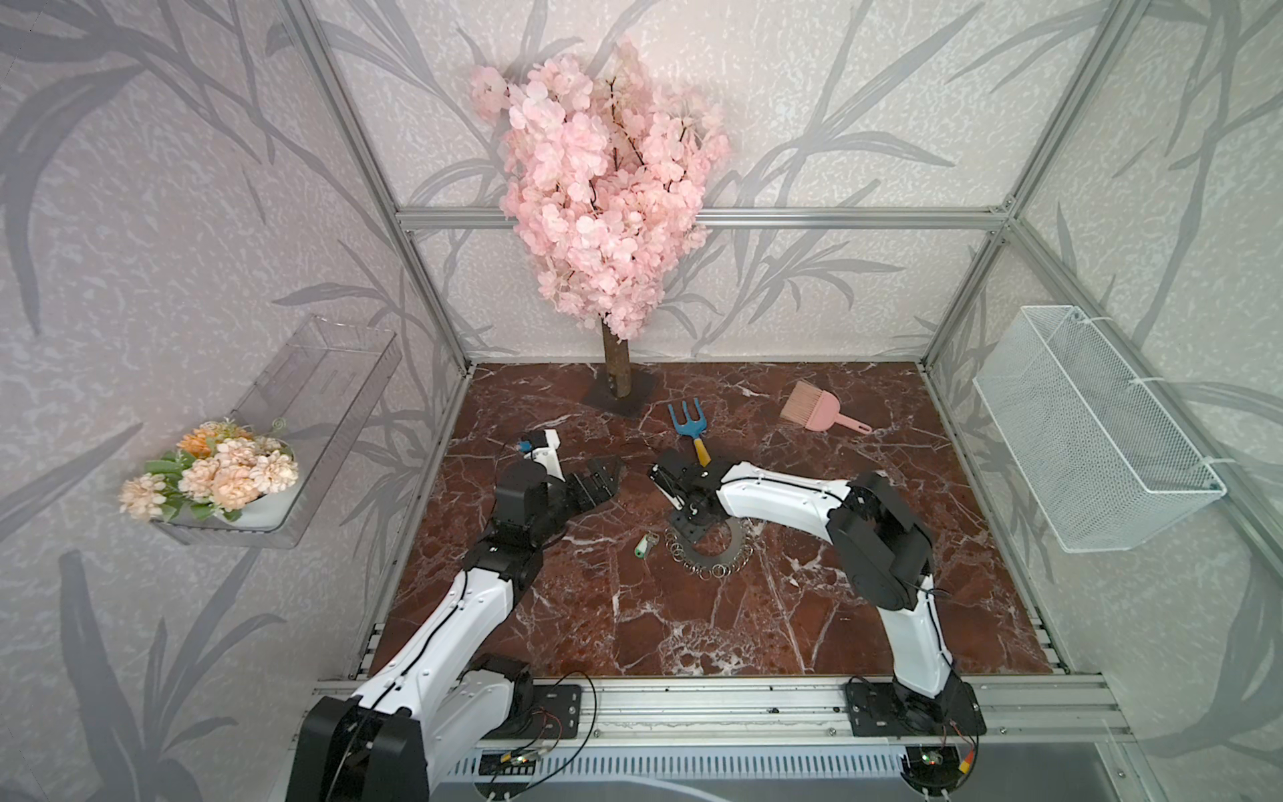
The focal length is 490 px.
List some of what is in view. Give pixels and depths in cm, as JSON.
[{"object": "key with green tag", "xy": [649, 539], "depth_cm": 93.0}, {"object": "pink cherry blossom tree", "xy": [605, 204], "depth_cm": 76.1}]
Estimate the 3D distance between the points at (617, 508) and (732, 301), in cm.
53.6
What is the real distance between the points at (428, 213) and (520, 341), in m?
0.37
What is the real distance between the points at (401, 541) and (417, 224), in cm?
62.6
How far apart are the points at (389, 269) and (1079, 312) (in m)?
1.23
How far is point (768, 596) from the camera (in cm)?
86.9
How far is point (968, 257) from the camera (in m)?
1.05
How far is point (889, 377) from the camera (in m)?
1.20
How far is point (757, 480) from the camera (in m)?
0.64
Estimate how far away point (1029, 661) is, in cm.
80.1
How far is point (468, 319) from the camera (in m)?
1.17
